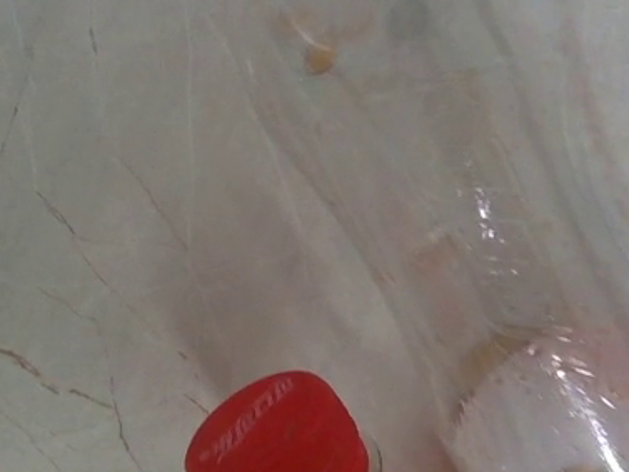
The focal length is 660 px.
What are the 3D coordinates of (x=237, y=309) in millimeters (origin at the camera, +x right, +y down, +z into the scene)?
(-17, 16, 146)

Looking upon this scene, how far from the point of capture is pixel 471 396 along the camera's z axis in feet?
0.532

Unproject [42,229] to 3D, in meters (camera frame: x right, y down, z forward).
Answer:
(-0.053, -0.001, 0.128)

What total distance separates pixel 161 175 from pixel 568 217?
0.374ft

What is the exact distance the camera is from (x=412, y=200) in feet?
0.535

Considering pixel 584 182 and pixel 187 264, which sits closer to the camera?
pixel 187 264

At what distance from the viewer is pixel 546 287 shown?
0.182 metres

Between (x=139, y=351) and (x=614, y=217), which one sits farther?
(x=614, y=217)

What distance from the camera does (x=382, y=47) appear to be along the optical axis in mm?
157

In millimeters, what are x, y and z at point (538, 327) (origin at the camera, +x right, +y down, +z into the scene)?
(62, 25, 182)

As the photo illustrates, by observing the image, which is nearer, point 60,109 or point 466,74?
point 60,109

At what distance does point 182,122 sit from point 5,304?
0.050 meters

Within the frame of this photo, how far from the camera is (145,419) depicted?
139 mm

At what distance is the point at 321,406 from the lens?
0.111 metres

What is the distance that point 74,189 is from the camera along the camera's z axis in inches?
5.13

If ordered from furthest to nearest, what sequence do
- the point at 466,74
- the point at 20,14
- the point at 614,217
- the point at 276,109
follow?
the point at 614,217 > the point at 466,74 > the point at 276,109 > the point at 20,14

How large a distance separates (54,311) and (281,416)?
52 mm

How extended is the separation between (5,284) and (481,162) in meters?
0.116

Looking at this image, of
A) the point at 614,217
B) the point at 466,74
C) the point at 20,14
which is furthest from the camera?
the point at 614,217

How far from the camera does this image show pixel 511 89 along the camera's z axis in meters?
0.174

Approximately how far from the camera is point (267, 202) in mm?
147
